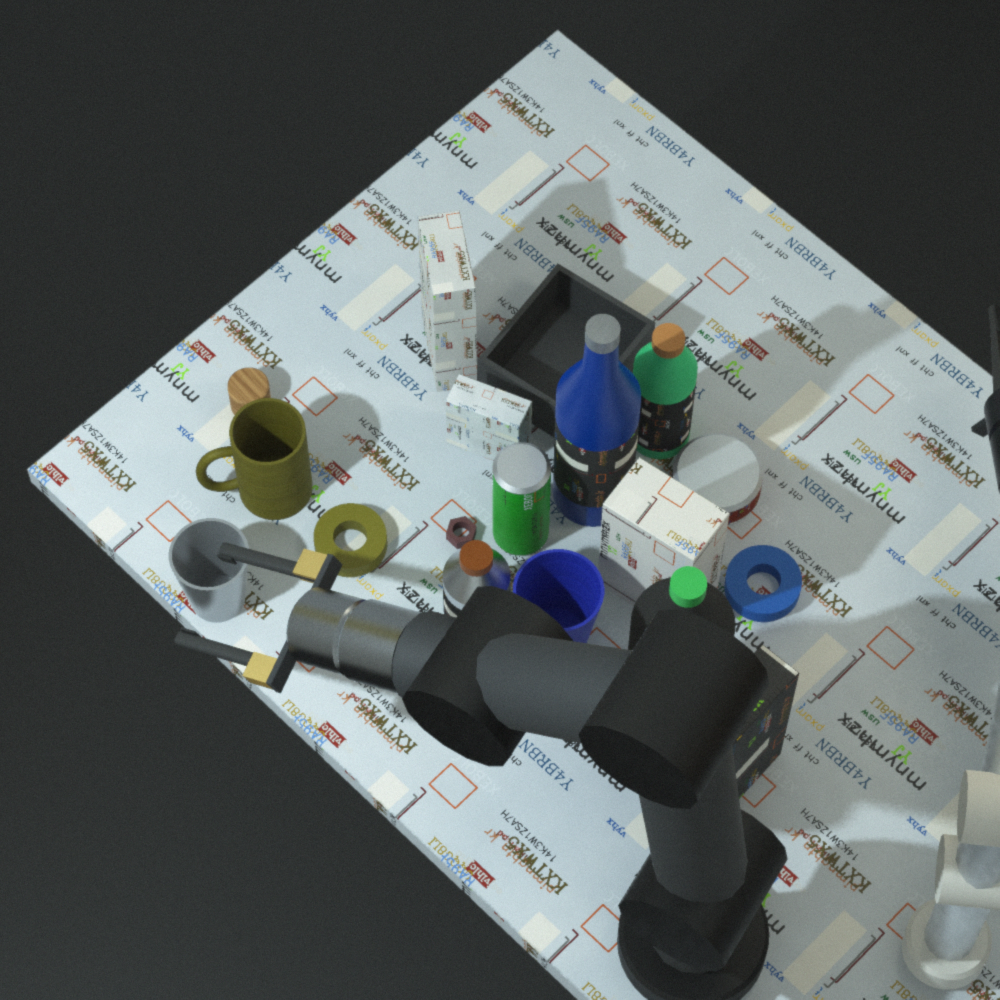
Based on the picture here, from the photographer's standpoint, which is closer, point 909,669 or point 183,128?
point 909,669

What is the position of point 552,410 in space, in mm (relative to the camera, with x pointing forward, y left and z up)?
(2681, -50, 84)

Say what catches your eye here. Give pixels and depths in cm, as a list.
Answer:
- nut (457,525): 267.4 cm
- box (485,418): 264.5 cm

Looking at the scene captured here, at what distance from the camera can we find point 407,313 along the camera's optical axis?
2.789 m

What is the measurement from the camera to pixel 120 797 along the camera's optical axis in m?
3.344

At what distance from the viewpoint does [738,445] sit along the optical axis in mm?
2681

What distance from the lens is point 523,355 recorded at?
2.763m

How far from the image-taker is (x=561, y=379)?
2534mm

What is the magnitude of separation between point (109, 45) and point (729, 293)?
1.352 m

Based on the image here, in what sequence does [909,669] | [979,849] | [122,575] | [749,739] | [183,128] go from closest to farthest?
1. [979,849]
2. [749,739]
3. [909,669]
4. [122,575]
5. [183,128]

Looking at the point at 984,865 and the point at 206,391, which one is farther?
the point at 206,391

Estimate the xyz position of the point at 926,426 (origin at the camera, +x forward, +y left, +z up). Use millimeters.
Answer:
(2731, -410, 71)

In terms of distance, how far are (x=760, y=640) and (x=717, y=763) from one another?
572mm

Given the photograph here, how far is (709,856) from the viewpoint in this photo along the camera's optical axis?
2223 millimetres

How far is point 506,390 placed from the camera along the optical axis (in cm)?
271.0

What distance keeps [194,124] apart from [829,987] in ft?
5.733

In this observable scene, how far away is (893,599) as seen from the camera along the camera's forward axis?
2.646 metres

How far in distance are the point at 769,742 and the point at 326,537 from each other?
0.464 meters
